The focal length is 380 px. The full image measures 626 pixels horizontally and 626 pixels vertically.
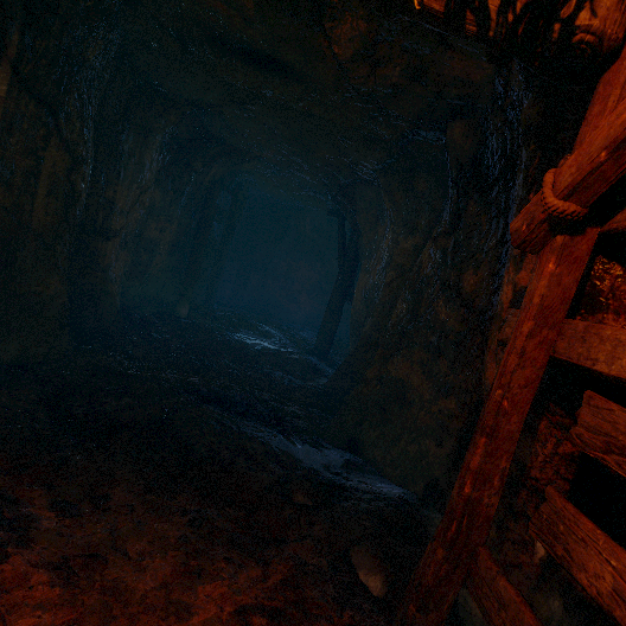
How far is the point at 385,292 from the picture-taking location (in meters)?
6.85

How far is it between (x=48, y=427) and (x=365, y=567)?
3.35 m

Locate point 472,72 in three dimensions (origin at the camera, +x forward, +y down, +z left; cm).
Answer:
(381, -237, -159)

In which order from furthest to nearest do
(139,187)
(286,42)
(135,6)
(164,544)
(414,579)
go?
(139,187), (135,6), (286,42), (164,544), (414,579)

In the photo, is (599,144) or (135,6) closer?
(599,144)

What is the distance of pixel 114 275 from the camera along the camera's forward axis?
726cm

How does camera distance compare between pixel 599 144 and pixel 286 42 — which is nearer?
pixel 599 144

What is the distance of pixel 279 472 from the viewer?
13.6 feet

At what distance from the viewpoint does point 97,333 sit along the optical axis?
266 inches

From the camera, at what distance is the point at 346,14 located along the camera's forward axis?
3641mm

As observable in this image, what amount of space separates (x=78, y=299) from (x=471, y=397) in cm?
621

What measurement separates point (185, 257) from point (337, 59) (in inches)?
360

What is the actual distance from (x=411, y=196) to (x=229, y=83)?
348 centimetres

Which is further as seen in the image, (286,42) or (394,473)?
(394,473)

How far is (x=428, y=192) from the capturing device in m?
6.54

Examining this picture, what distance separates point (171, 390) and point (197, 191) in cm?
664

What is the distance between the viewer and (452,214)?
476 cm

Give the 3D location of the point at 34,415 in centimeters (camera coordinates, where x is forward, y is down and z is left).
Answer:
(402, 107, 285)

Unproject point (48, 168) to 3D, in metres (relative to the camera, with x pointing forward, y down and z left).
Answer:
(4.98, -1.76, 3.25)

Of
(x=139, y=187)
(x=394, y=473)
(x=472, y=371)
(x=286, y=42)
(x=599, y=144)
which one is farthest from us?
(x=139, y=187)

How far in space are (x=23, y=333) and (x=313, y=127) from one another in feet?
17.1

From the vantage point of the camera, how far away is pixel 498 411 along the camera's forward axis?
1961 millimetres

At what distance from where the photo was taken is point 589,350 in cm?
170
